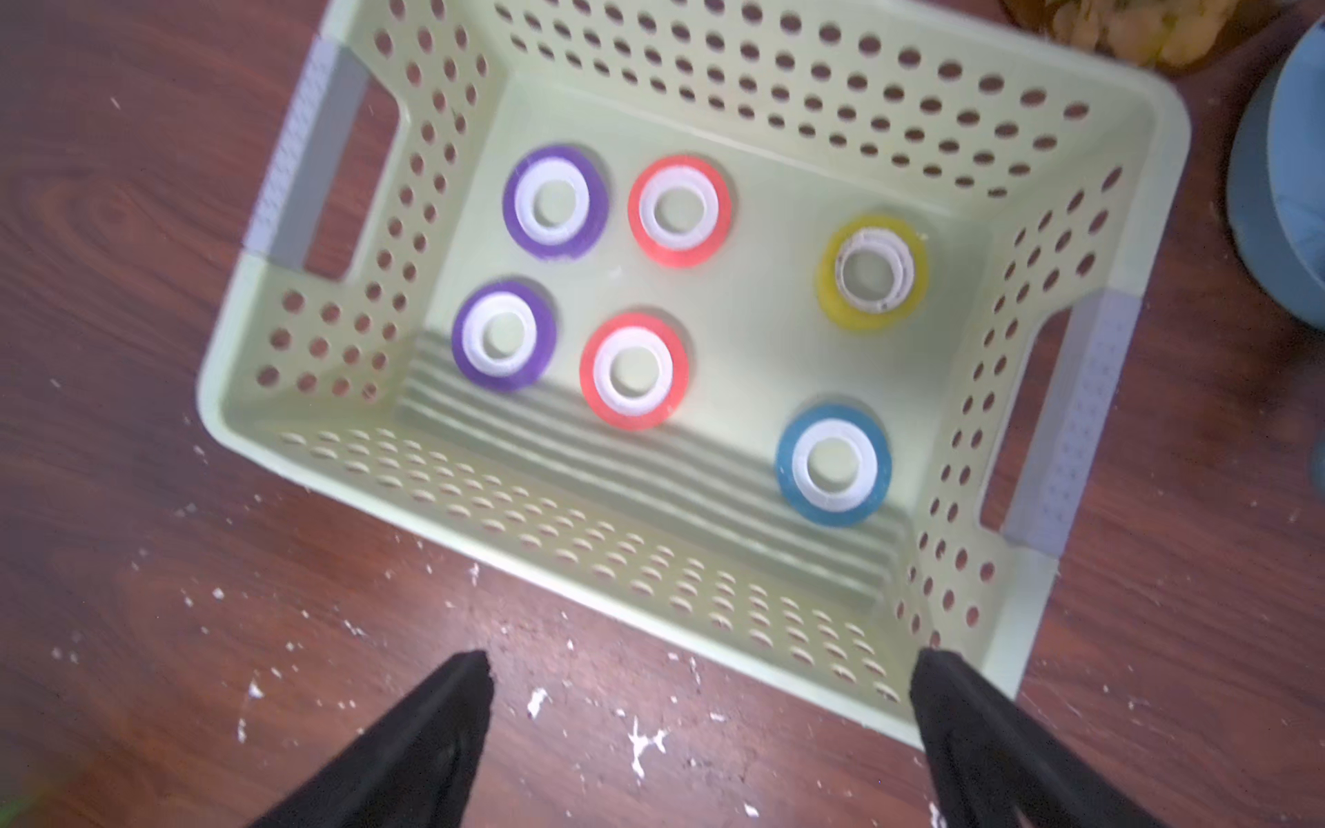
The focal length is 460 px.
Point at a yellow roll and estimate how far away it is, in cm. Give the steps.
Location: (858, 320)
Opposite edges: (848, 224), (895, 321)
Apparent size = √((895 - 848)² + (321 - 224)²) = 108 px
Real size ≈ 4.9 cm
Depth = focal length · real size / apparent size = 460 · 4.9 / 108 = 20.9 cm
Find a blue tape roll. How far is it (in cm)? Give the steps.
Location: (839, 421)
Opposite edges: (777, 480), (889, 452)
Apparent size = √((889 - 777)² + (480 - 452)²) = 115 px
Real size ≈ 5.5 cm
Depth = focal length · real size / apparent size = 460 · 5.5 / 115 = 22.0 cm
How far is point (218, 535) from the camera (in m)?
0.263
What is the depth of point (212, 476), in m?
0.267
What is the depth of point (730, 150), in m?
0.244
